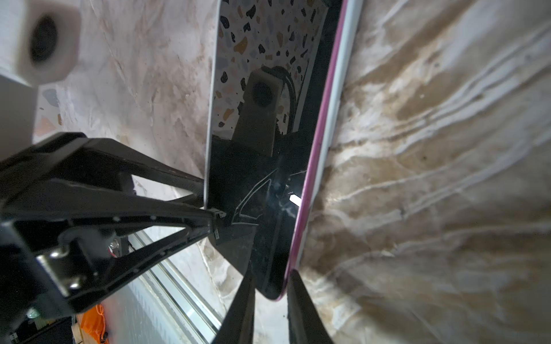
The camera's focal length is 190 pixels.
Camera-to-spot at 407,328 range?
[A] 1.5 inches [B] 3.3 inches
B
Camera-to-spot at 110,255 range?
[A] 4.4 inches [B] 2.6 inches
A
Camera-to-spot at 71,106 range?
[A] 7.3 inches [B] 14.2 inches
B
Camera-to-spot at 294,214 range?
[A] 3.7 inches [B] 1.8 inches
A
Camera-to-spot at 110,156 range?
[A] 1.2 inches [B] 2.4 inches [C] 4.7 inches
C
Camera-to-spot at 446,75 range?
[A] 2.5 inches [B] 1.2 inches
A
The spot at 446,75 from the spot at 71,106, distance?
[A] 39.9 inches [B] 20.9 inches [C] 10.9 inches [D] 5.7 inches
B
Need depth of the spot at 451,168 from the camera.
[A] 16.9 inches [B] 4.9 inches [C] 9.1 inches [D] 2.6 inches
D
